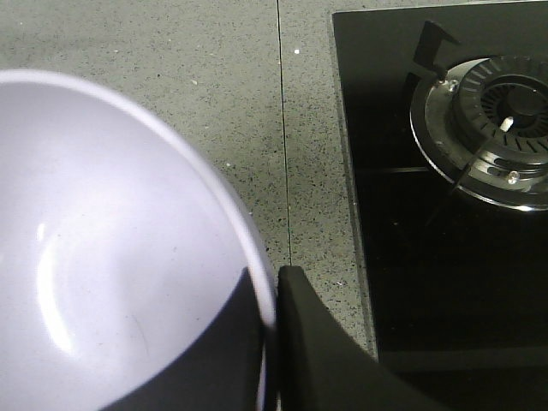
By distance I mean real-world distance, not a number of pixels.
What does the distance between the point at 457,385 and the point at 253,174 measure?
0.756 feet

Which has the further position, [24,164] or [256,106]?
[256,106]

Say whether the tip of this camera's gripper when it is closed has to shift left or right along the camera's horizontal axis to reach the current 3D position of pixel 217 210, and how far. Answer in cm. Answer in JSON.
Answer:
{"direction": "left", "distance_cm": 1.8}

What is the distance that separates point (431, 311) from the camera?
0.32 metres

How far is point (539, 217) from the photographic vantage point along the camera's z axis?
0.35 meters

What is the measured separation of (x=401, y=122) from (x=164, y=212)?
0.32 metres

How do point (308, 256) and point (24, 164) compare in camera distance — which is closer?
point (24, 164)

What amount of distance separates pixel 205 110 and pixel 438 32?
231 mm

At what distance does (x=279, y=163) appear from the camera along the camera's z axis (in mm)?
394

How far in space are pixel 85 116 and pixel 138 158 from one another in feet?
0.07

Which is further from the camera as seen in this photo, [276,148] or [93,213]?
[276,148]

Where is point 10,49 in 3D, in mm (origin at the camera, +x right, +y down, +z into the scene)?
(-300, -165, 486)

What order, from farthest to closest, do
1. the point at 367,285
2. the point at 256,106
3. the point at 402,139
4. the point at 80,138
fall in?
the point at 256,106 → the point at 402,139 → the point at 367,285 → the point at 80,138

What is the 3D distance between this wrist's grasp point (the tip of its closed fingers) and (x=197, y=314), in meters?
0.04

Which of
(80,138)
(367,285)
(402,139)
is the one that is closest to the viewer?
(80,138)

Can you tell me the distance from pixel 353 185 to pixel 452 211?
0.09 m

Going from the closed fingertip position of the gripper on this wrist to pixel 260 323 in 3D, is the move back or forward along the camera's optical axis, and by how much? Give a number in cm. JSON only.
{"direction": "back", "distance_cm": 3.2}

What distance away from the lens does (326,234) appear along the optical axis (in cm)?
35.9

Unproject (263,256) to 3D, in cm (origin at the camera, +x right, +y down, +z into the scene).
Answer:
(-0.2, 1.6, 10.4)

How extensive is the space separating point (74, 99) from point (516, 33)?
473 mm

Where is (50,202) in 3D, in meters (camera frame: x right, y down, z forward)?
(-0.081, 0.003, 0.154)

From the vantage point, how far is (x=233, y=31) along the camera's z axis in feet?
1.58

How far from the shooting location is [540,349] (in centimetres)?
30.5

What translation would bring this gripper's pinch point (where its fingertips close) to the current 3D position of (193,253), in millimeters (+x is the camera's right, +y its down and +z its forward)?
(-27, -10, 23)

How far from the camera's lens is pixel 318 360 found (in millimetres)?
73

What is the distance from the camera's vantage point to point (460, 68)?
1.388 ft

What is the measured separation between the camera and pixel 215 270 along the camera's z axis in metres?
0.14
